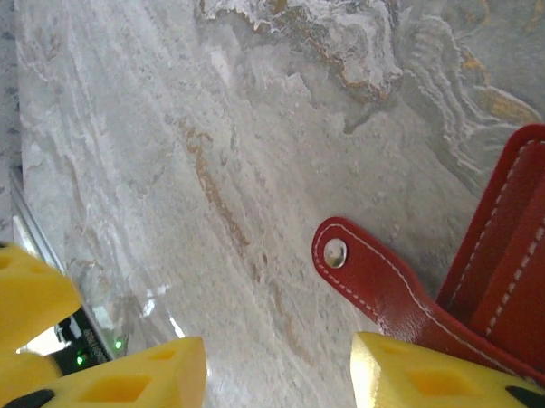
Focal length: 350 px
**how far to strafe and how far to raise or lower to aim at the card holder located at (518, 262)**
1.9in right and 1.3in up

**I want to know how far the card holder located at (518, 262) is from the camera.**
2.8in

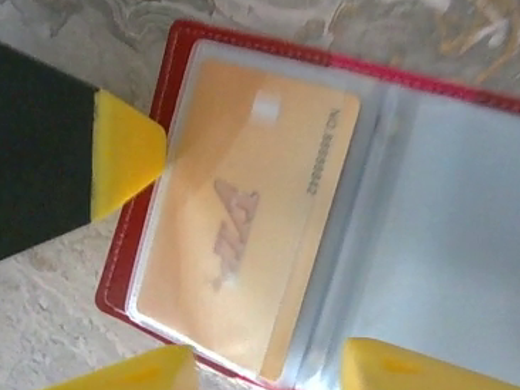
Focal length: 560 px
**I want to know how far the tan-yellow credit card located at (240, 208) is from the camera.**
6.6in

